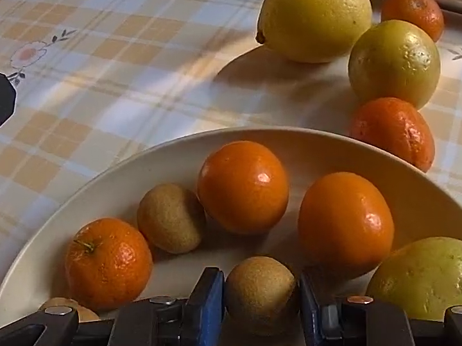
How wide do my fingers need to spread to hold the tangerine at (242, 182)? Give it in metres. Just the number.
0.04
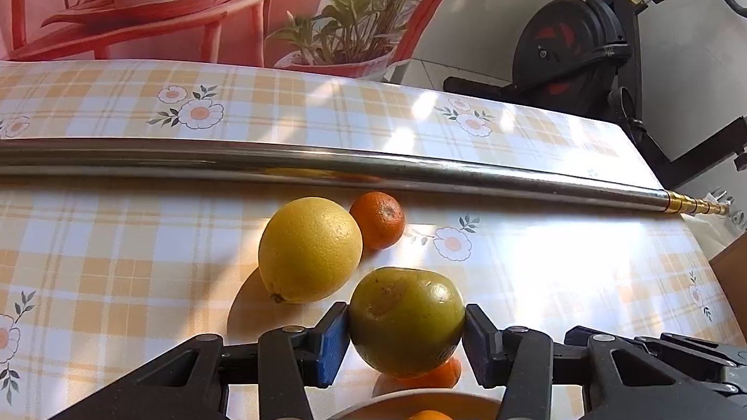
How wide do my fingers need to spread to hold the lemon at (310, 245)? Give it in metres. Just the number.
0.06
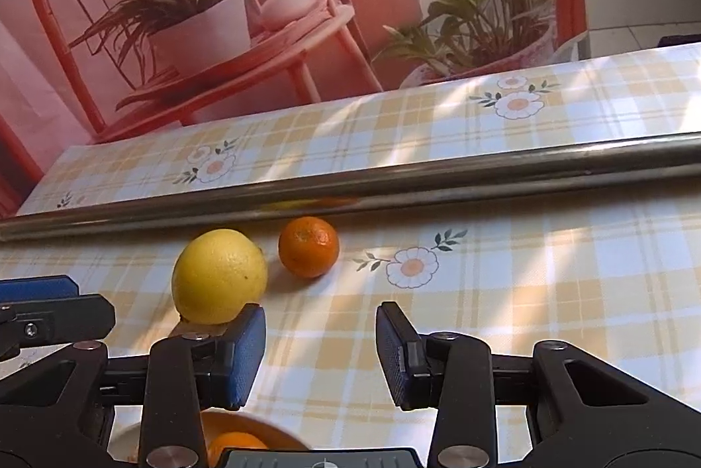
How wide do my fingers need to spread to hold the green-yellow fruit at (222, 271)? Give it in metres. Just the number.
0.06
